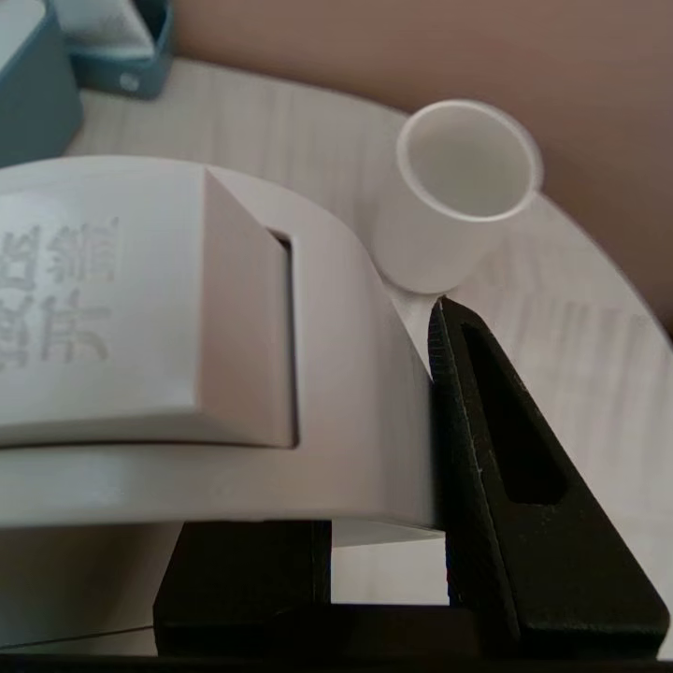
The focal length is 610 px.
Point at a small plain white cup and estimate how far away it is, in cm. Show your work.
Pixel: (462, 185)
Opposite edges: (425, 292), (488, 105)
Apparent size = sqrt((488 - 425)^2 + (292 - 105)^2) = 197 px
Physical size ≈ 11.2 cm
Depth = focal length * physical size / apparent size = 610 * 11.2 / 197 = 34.7 cm
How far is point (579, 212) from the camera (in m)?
0.563
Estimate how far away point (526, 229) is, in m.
0.421
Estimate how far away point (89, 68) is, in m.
0.398
